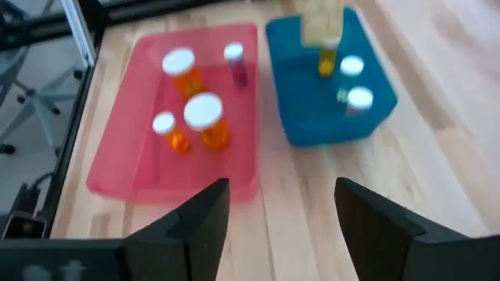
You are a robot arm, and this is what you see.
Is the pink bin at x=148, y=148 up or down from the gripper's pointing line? down
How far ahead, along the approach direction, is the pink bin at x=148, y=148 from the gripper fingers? ~0.239 meters
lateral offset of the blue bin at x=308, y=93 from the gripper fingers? right: 0.074 meters
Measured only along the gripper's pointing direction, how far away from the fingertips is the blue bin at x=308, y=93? ~0.283 meters
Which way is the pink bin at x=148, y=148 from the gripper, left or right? left
